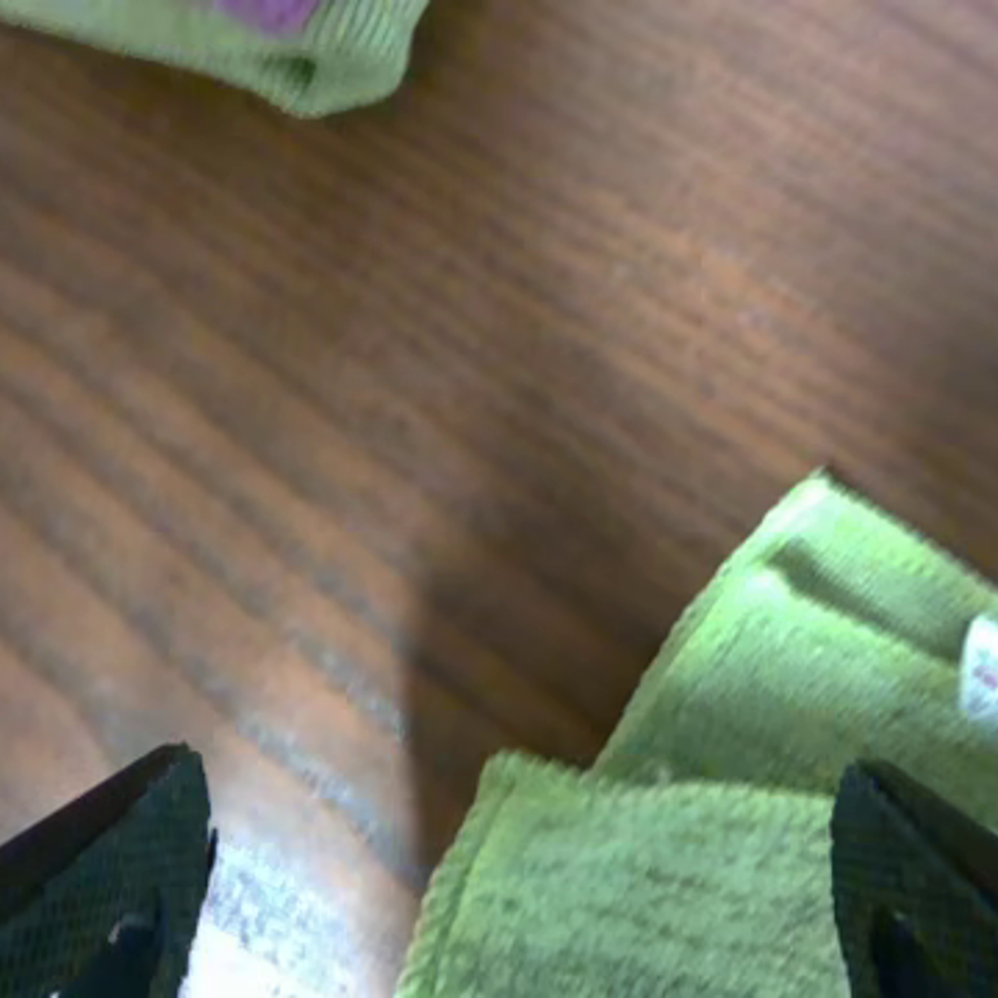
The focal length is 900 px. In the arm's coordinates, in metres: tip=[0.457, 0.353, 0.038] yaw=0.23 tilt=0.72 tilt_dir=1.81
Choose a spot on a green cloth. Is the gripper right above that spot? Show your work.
Green cloth: pixel (630, 882)
Where the gripper would land: (516, 813)
Offset right in the picture: about 0.014 m
Offset up in the picture: about -0.009 m
Picture right, in the arm's axes = (cos(yaw), sin(yaw)) = (cos(0.23), sin(0.23)) = (0.974, 0.228)
Picture up, in the arm's axes = (-sin(yaw), cos(yaw)) = (-0.228, 0.974)
Move = offset right * picture right + offset up * picture up = 0.014 * (0.974, 0.228) + (-0.009) * (-0.228, 0.974) = (0.016, -0.006) m
Goal = tip + move = (0.457, 0.353) + (0.016, -0.006) = (0.473, 0.347) m
Distance to move = sqrt(0.016^2 + (-0.006)^2) = 0.017 m
Lined up (within 0.02 m)? 0.017 < 0.02, so yes
